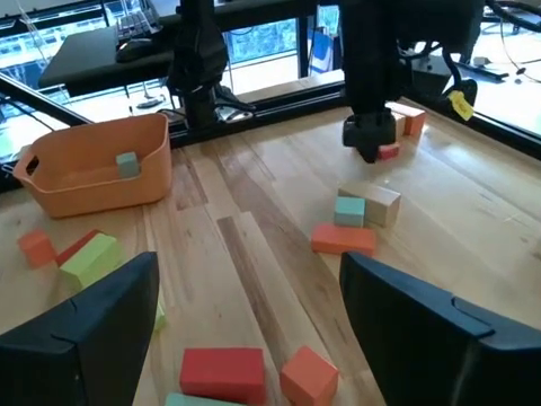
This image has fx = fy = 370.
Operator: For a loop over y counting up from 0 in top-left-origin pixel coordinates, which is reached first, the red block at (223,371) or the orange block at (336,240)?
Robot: The orange block.
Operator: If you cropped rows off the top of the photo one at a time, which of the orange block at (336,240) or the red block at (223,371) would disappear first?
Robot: The orange block.
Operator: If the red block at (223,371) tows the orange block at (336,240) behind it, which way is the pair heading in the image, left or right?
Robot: Left.
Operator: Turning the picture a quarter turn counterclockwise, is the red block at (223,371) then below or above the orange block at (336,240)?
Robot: Below.
